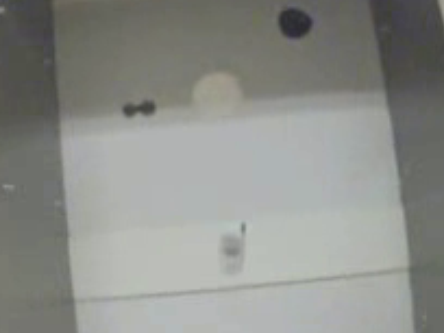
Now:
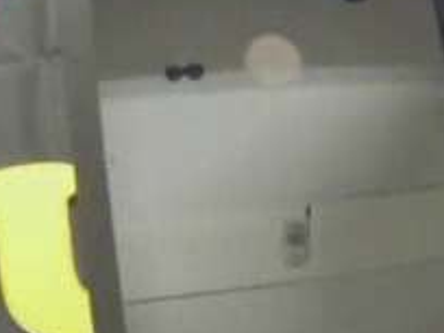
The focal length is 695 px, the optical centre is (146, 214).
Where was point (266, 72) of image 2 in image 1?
[211, 106]
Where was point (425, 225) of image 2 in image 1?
[358, 239]
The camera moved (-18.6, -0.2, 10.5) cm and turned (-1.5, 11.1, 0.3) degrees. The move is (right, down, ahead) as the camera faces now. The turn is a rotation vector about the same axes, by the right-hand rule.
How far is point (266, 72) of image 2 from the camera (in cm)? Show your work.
Same point in image 1: (211, 106)
Lens distortion: too large to triangulate
Depth by eye ≈ 63.4 cm
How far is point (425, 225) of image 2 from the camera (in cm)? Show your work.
Same point in image 1: (358, 239)
Lens distortion: too large to triangulate
Depth by eye ≈ 63.2 cm
